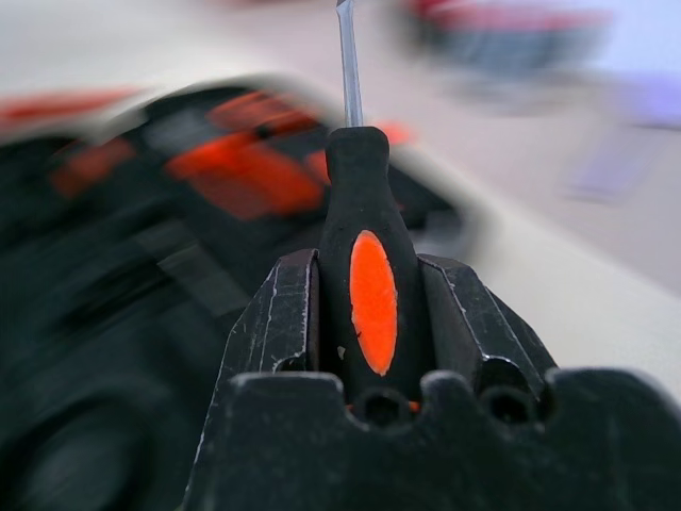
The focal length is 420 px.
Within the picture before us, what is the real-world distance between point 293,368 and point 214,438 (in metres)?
0.01

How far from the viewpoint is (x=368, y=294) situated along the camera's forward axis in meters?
0.08

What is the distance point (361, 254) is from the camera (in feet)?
0.29

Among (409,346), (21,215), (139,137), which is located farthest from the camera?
(139,137)

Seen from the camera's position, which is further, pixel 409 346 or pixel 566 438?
pixel 409 346

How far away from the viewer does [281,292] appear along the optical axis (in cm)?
7.7

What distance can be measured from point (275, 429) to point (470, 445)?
0.03 metres

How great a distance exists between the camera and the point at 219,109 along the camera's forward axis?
0.33m

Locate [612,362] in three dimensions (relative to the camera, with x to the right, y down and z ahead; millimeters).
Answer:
(148, 58, 225)

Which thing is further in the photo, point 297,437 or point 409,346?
point 409,346

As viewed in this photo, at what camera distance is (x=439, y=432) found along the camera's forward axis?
0.174 ft

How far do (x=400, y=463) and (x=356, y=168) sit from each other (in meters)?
0.07

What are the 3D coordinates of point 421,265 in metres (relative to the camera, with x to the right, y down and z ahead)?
(0.020, 0.003, 0.097)

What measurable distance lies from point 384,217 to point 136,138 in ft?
0.81

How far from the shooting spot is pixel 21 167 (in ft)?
0.85

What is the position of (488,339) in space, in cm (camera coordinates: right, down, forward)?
(2.3, 1.3, 6.5)

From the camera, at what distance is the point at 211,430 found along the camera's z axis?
57 mm

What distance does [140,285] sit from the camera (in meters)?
0.21

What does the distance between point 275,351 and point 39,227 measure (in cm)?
23.3

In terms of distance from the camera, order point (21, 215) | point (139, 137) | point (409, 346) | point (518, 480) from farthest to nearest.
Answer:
point (139, 137)
point (21, 215)
point (409, 346)
point (518, 480)

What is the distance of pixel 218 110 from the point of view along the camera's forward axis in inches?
12.77
